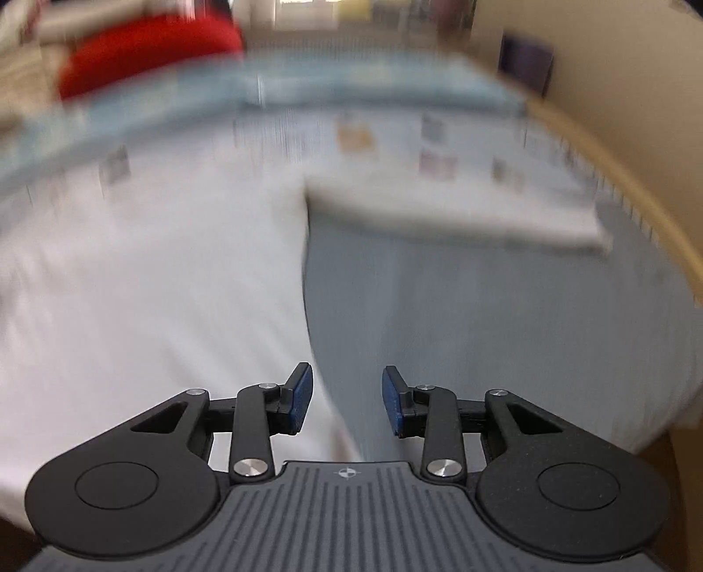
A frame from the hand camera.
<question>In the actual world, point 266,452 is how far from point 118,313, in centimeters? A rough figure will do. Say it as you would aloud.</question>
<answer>Thirty centimetres.</answer>
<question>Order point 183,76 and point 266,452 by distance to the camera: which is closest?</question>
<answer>Point 266,452.</answer>
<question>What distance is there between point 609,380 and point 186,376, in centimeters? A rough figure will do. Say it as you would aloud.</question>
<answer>Forty centimetres.</answer>
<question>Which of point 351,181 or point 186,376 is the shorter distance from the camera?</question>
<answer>Point 186,376.</answer>
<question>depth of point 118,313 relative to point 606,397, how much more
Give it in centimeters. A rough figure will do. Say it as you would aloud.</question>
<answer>Four centimetres.</answer>
